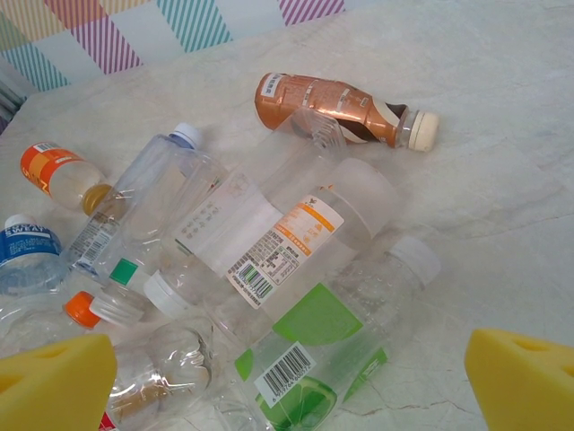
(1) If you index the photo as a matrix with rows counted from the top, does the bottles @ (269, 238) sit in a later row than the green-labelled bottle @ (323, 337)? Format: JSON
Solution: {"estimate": "no"}
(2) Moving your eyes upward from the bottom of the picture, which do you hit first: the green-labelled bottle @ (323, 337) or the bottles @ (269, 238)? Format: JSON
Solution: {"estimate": "the green-labelled bottle"}
